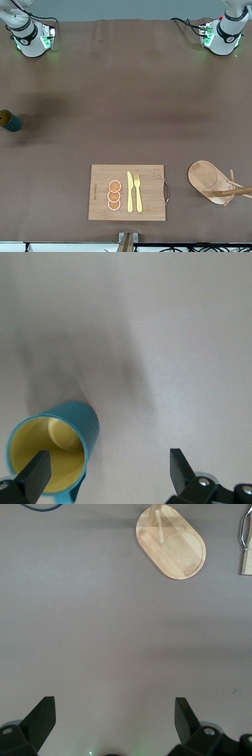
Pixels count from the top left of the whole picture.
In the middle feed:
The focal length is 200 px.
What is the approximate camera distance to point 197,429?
28.3cm

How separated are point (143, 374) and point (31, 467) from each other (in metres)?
0.189

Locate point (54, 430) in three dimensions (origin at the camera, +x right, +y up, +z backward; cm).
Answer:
(-9.8, -7.2, -27.6)

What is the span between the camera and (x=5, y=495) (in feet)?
0.312

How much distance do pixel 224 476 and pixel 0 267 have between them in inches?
16.92

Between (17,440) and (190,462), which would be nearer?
(17,440)

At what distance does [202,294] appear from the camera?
27.5 cm

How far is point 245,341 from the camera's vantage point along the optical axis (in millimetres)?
276

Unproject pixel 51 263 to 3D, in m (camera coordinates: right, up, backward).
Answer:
(-0.104, 0.158, -0.279)

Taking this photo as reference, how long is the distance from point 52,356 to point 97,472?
0.178 meters

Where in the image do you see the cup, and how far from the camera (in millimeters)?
(84, 420), 232 millimeters

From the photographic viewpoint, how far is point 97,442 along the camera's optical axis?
11.33 inches

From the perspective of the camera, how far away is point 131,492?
0.949 ft

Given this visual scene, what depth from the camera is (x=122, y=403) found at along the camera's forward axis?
0.933 feet

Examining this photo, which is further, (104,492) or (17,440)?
(104,492)

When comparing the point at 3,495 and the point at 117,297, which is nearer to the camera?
the point at 3,495

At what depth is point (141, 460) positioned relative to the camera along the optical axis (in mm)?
287

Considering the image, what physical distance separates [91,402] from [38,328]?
12.8 cm
